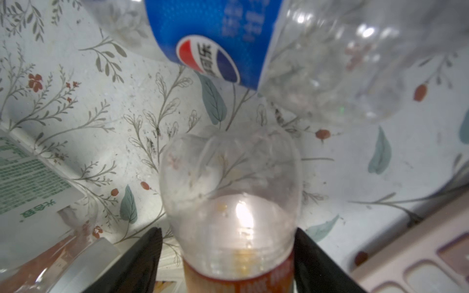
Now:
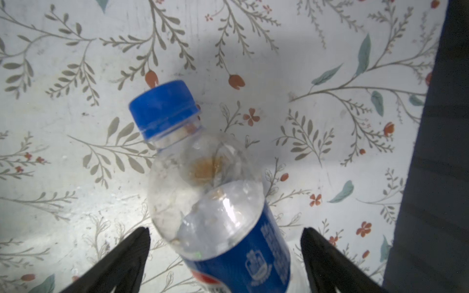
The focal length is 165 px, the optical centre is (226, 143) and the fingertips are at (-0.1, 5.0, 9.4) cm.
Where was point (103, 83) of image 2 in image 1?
out of view
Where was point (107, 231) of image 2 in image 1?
[143, 127]
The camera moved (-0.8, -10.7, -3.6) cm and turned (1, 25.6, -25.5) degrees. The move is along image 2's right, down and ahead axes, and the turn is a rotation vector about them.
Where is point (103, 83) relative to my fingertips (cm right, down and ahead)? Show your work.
Match in image 1: out of view, so can't triangulate
Estimated depth ≈ 10.4 cm
Right of the camera ≈ -7.7 cm
Down from the camera ≈ -3.5 cm
From the fingertips = (right, down, depth) − fingertips = (-7.7, -3.5, 10.4) − (-0.1, 5.0, 9.4) = (-7.6, -8.5, 1.0) cm
If I closed now, would that point be between the fingertips? no
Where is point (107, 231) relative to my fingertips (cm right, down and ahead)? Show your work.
Match in image 1: (143, 127)
Lens distortion: small
Corrected for the turn = (143, 127) rotated by (-1, -25.6, 25.5) degrees = (42, 54)
Shift in y = 54 − 231 = -177 px
Pixels from centre = 54 − 143 = -89 px
Depth = (focal length × move down − pixels from centre × move ahead) ÷ shift = (165 × (-10.7) − (-89) × (-3.6)) ÷ (-177) = (-1765.5 − 320.4) ÷ (-177) = -2085.9 ÷ (-177) = 11.8 cm
Right of the camera ≈ -8.5 cm
Down from the camera ≈ 6.0 cm
From the fingertips = (right, down, depth) − fingertips = (-8.5, 6.0, 11.8) − (-0.1, 5.0, 9.4) = (-8.4, 1.0, 2.4) cm
If I closed now, would that point be between the fingertips? no
